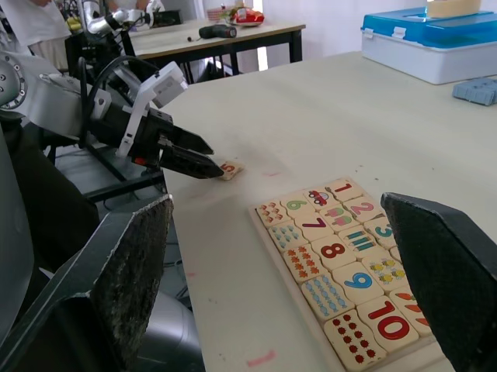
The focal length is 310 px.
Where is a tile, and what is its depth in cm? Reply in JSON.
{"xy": [356, 346], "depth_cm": 20.0}
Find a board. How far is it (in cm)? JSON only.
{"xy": [335, 255], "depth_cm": 26.5}
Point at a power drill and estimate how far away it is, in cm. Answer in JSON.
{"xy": [225, 31], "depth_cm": 134.8}
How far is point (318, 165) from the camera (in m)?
0.396
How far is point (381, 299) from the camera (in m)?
0.225
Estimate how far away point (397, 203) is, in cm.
9.1
